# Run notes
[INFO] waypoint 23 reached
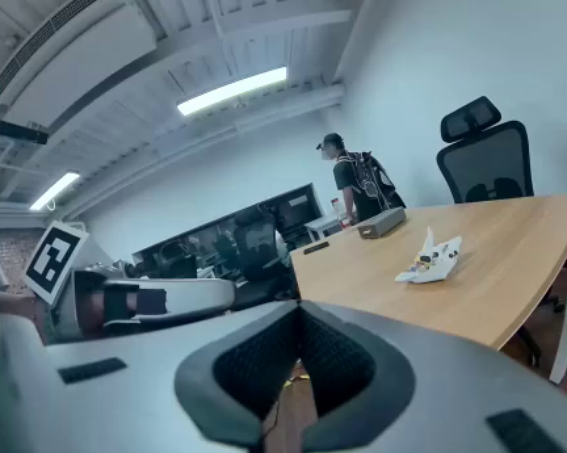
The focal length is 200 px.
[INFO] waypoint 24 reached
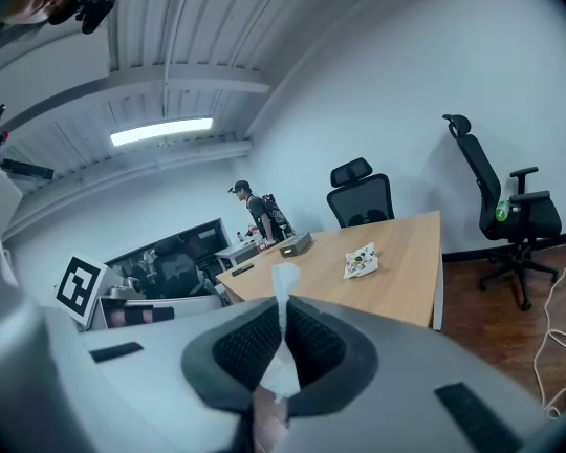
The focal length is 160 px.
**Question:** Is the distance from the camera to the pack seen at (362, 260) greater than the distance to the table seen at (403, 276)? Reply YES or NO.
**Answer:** YES

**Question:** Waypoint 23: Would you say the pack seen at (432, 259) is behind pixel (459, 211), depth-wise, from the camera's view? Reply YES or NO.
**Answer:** NO

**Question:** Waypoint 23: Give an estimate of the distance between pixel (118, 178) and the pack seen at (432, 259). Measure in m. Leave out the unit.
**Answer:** 3.87

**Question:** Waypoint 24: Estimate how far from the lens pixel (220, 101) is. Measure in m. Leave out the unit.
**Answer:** 1.98

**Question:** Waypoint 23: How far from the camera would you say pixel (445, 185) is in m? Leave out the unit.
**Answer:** 1.51

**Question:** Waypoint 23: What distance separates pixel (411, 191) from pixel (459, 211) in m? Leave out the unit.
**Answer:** 1.67

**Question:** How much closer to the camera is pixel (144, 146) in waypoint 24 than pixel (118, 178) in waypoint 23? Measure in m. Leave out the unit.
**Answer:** 0.62

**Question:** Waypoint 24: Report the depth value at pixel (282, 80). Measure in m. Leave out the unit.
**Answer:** 1.61

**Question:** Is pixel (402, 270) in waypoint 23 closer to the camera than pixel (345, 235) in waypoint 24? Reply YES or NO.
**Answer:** YES

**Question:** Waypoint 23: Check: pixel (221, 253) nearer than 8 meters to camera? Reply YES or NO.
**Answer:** YES

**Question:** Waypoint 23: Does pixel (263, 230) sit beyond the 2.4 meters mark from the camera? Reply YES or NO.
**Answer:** NO

